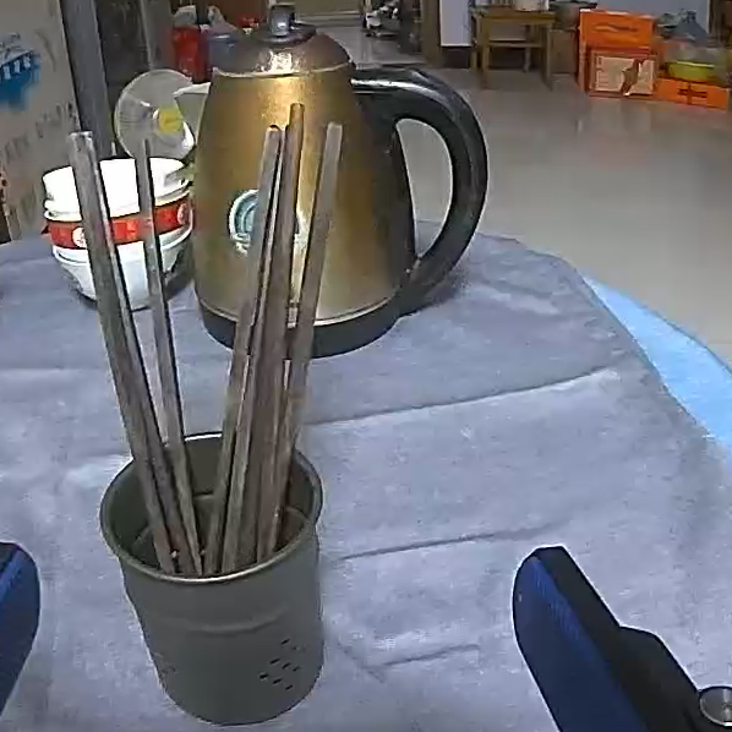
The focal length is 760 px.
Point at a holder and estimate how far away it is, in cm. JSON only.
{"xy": [222, 618], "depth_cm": 25.0}
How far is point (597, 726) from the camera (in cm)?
8.6
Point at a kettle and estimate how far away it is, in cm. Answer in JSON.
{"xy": [364, 200], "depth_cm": 49.3}
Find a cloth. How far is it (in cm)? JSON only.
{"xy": [503, 453], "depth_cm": 42.4}
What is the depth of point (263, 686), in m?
0.277
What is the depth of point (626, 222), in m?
2.189
